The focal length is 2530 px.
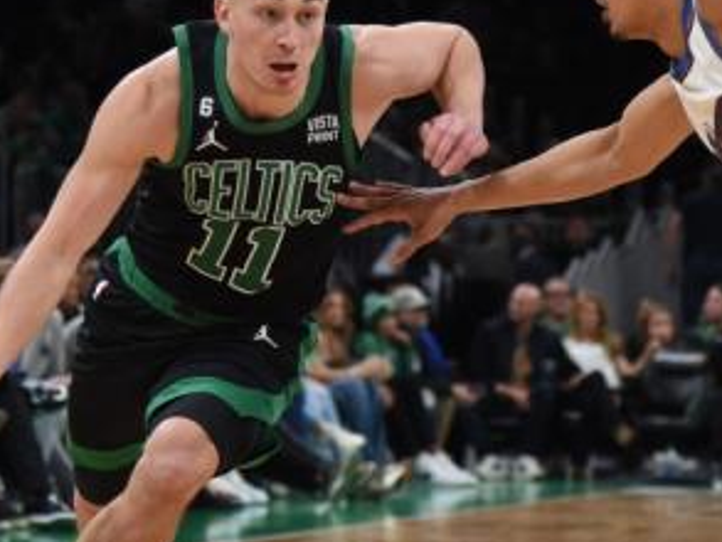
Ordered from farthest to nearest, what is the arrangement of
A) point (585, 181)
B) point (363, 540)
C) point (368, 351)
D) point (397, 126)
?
1. point (397, 126)
2. point (368, 351)
3. point (363, 540)
4. point (585, 181)

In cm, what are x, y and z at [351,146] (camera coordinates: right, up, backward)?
(-2, 31, -626)

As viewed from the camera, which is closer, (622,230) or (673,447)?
(673,447)

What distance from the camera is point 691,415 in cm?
1782

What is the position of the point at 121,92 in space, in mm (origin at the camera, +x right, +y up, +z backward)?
(-569, 426, -6073)

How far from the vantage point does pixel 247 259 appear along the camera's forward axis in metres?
6.25

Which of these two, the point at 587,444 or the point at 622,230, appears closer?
the point at 587,444

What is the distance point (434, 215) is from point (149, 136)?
2.35 ft

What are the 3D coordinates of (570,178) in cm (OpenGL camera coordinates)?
(50, 22, -602)

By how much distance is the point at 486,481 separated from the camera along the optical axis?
17715 millimetres

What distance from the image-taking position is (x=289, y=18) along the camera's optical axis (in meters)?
6.03

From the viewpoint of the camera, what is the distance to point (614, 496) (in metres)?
16.1

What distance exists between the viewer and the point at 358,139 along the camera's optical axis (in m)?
6.29

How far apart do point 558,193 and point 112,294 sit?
1209 millimetres

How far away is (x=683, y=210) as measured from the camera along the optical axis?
20710 millimetres

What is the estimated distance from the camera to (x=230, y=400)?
6.13 m

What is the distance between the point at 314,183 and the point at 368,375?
1014 cm

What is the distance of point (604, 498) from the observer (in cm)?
1589

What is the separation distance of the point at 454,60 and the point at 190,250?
2.72 ft

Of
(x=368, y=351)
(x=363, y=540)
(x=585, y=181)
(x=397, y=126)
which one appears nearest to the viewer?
(x=585, y=181)

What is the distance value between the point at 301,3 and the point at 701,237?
14.7 meters

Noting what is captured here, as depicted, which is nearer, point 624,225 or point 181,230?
point 181,230

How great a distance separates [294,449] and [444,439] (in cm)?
276
